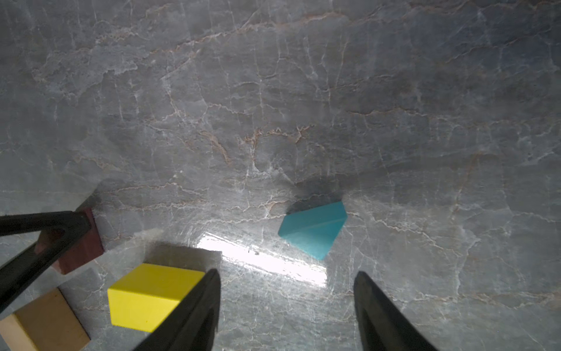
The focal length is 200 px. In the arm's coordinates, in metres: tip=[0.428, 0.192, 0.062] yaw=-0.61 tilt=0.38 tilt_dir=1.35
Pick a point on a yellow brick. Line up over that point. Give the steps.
Yellow brick: at (145, 295)
Going straight down, the gripper lands at: (295, 236)
Gap right in the picture ≈ -0.101 m
Gap up in the picture ≈ -0.035 m
Picture right, in the arm's axes = (cos(yaw), sin(yaw)) = (cos(-0.61), sin(-0.61)) = (0.820, -0.573)
Picture up, in the arm's axes = (-sin(yaw), cos(yaw)) = (0.573, 0.820)
Move = gap right × picture right + gap up × picture up = -0.101 × (0.820, -0.573) + (-0.035) × (0.573, 0.820) = (-0.103, 0.029) m
Goal = tip + move = (0.428, 0.192) + (-0.103, 0.029) = (0.325, 0.221) m
Length of the move = √((-0.103)² + 0.029²) = 0.107 m
Lined up before the move (within 0.02 m)? 0.107 ≥ 0.02, so no
